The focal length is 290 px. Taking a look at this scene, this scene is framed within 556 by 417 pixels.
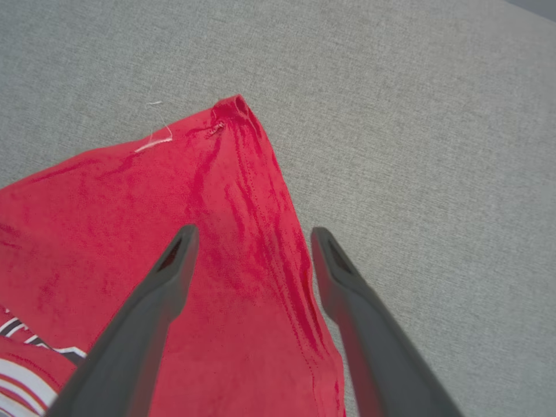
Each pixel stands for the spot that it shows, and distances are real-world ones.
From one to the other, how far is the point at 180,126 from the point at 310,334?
6.56 inches

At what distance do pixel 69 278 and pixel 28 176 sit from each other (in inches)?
3.15

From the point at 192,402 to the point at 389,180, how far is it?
201 millimetres

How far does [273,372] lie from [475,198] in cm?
18.7

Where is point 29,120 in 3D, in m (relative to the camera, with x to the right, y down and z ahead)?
(-0.180, -0.064, 0.183)

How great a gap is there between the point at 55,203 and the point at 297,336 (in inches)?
7.43

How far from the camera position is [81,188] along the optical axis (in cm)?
18.1

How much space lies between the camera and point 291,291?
0.19 m

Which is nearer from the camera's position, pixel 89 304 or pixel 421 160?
pixel 89 304

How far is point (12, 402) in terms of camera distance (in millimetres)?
159

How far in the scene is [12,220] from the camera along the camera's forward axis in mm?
173

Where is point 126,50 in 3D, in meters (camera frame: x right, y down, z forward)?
(-0.110, -0.116, 0.192)

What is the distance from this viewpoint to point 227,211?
0.627 feet

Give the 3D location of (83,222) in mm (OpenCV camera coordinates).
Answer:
(-133, 9, 179)

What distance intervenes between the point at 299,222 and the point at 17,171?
20.6 centimetres

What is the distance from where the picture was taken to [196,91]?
19.6 centimetres

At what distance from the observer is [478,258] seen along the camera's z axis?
217 millimetres

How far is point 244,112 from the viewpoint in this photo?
0.648ft

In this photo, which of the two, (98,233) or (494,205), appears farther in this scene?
(494,205)

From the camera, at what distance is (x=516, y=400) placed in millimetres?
220

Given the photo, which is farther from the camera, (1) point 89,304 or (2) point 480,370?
(2) point 480,370
